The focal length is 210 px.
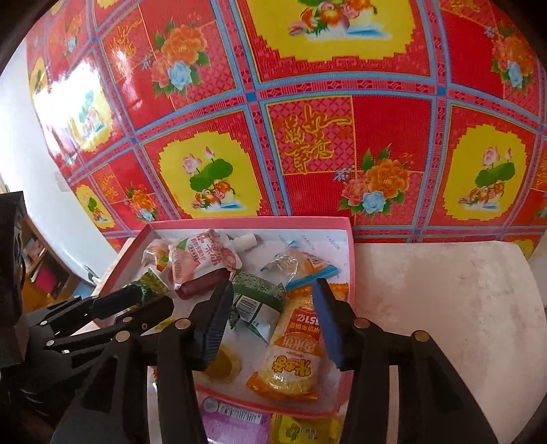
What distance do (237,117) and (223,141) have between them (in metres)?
0.027

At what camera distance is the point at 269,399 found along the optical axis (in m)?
0.108

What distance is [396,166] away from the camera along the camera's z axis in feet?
0.485

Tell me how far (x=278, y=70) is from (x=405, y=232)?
19.3cm

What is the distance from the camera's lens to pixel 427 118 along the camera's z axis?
11.0 centimetres

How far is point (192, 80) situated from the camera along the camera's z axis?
13.0cm

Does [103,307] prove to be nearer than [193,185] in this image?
Yes

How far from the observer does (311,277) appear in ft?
0.567

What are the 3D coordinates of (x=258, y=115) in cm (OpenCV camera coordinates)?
(-1.2, -8.9, 14.7)

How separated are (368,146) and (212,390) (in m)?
0.211

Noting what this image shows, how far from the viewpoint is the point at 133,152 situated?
0.629ft

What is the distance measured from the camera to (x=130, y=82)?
13.0 centimetres

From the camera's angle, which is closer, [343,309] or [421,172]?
[343,309]

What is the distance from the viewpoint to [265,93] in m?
0.132

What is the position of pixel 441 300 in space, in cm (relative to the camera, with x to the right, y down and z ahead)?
(14.8, 6.3, 13.4)

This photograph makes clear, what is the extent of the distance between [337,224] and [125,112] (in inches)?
9.94

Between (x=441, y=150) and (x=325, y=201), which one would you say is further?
(x=325, y=201)

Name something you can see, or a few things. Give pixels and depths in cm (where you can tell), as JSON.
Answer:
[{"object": "box", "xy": [350, 260], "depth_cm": 16.4}, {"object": "long orange packet", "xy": [293, 355], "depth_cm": 12.1}, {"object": "bare tabletop", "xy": [444, 300], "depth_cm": 13.2}, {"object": "clear blue-edged packet", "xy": [297, 264]}]
